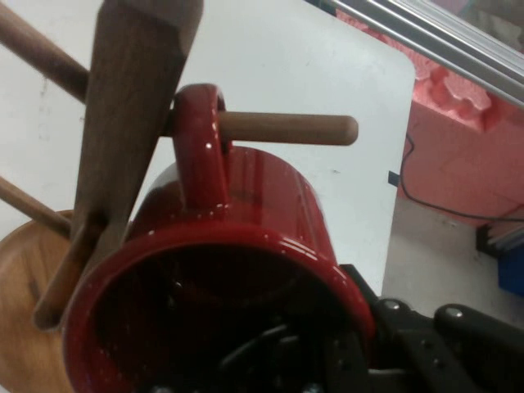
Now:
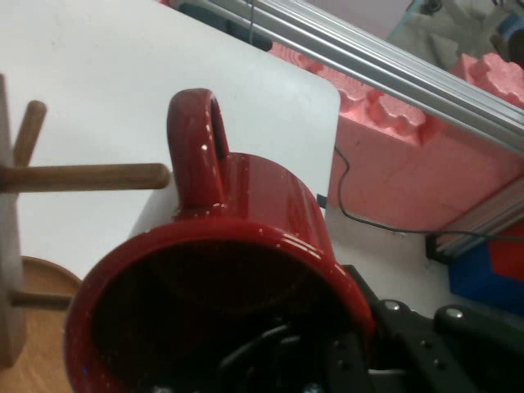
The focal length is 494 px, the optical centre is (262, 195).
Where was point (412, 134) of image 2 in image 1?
[475, 119]
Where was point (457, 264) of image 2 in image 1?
[508, 258]
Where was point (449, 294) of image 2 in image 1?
[498, 289]
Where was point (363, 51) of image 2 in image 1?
[435, 27]
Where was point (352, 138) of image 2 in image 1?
[411, 120]
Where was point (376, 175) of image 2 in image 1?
[431, 160]
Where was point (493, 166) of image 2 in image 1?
out of view
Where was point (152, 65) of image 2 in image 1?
[226, 26]
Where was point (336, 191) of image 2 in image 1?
hidden
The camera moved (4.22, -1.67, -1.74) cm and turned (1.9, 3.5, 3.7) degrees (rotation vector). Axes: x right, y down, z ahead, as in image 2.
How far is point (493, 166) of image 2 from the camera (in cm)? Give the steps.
Same point in image 1: out of view, so can't triangulate
Depth ≈ 114.6 cm
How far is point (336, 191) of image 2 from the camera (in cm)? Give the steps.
Same point in image 1: hidden, so can't triangulate
Depth ≈ 129.4 cm
